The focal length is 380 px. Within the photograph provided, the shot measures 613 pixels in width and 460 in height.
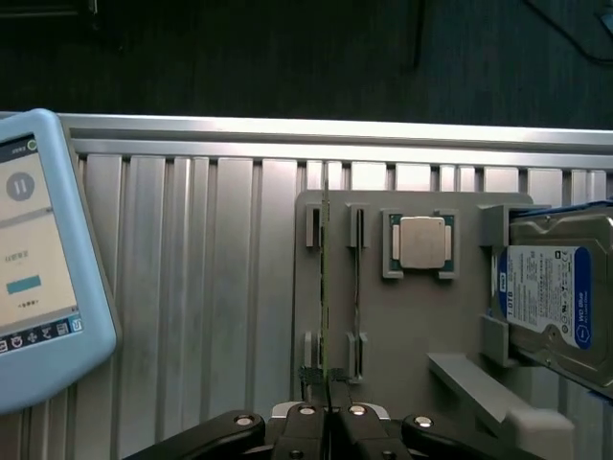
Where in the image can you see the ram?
[327, 288]

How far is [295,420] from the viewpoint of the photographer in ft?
0.335

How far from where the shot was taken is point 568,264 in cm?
22.7

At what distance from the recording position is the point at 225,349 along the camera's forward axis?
0.332m

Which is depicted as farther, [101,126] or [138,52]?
[138,52]

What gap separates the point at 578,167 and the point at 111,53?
1.310 meters

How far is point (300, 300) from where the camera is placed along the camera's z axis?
1.082ft

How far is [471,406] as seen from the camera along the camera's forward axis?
0.796ft

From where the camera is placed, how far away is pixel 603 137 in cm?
33.7

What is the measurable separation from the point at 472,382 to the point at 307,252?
161 mm

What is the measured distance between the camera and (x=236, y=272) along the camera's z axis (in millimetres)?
335

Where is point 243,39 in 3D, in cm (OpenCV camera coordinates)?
(-19.6, -61.7, 118.7)

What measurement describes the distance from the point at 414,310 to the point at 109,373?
0.902ft

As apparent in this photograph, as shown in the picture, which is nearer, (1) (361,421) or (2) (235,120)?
(1) (361,421)

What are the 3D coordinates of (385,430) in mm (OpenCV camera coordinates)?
(21, 51, 98)

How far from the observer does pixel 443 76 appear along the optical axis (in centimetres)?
119.2

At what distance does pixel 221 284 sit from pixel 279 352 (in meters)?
0.079

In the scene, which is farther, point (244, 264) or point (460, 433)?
point (244, 264)
